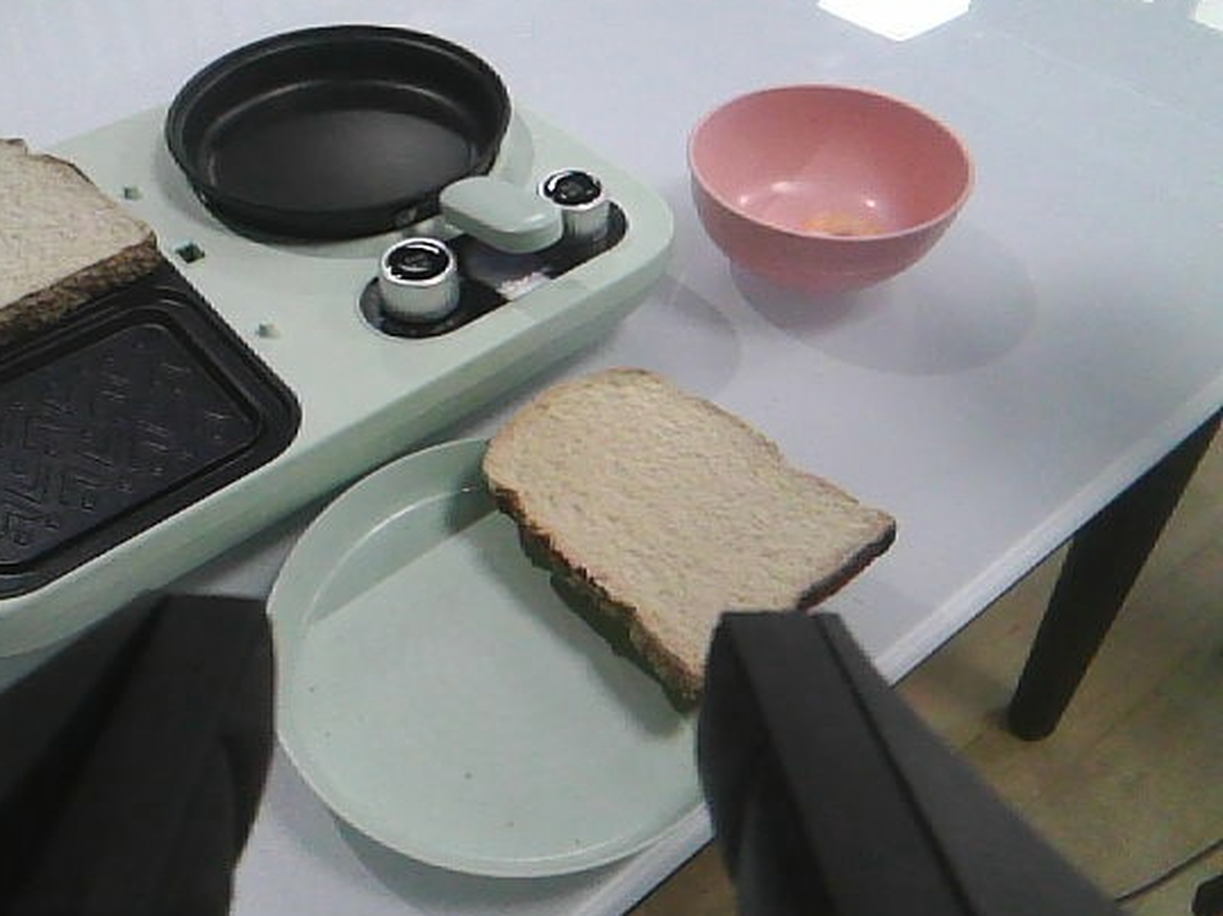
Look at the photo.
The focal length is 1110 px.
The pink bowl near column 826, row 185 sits 59.8 centimeters from the camera.
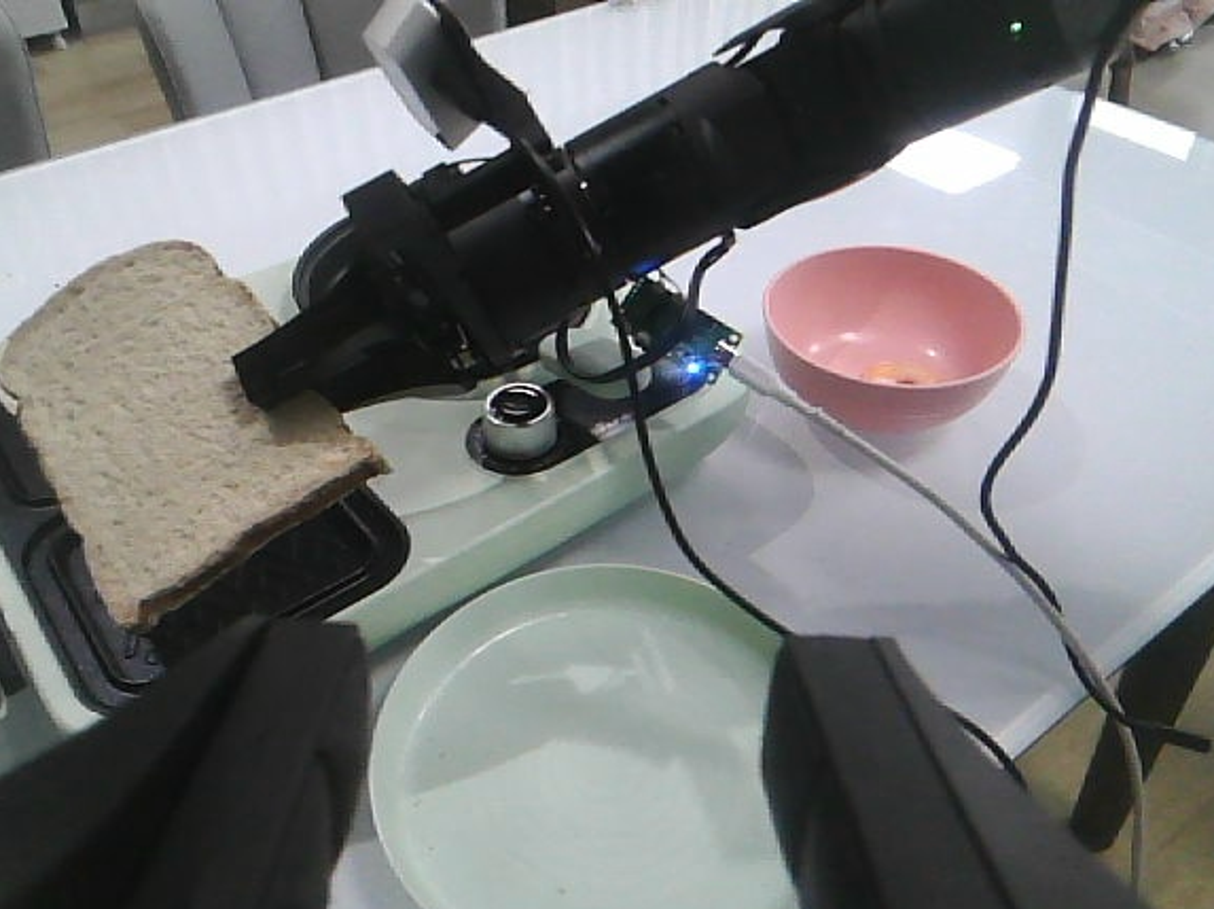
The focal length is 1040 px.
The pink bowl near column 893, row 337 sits 61.1 centimeters from the camera.
